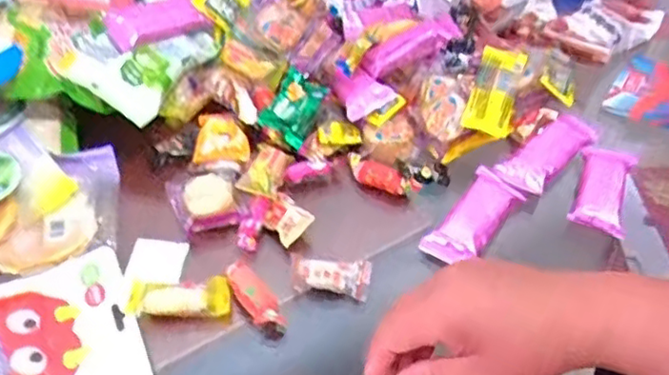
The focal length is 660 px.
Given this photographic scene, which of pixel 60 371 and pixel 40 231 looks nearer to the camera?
pixel 60 371

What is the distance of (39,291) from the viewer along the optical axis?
18.95 inches

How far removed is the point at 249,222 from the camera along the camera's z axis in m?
0.516

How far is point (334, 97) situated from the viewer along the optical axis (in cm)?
59.0

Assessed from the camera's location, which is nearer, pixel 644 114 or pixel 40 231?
pixel 40 231

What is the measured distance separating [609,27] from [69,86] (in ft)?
1.611

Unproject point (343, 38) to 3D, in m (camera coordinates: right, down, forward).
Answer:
(0.008, -0.138, 0.617)

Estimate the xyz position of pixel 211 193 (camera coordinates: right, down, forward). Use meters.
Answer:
(-0.097, 0.005, 0.524)

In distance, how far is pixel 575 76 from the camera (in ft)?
1.986

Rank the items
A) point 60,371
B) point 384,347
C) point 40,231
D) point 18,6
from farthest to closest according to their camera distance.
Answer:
point 18,6, point 40,231, point 60,371, point 384,347

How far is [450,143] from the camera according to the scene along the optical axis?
564 mm

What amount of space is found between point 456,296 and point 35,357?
27.6 centimetres

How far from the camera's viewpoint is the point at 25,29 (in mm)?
559

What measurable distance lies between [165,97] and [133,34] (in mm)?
58

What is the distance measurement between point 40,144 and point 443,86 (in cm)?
34.4

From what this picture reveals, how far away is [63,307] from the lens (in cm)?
47.2

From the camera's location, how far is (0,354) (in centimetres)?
43.0

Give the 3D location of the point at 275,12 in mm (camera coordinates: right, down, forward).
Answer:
(-51, -153, 580)

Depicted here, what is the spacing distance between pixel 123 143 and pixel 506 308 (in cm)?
36.1

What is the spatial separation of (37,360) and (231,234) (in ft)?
0.539

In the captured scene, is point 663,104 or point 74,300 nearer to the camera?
point 74,300

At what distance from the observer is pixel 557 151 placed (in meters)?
0.555

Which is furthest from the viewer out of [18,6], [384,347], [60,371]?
[18,6]
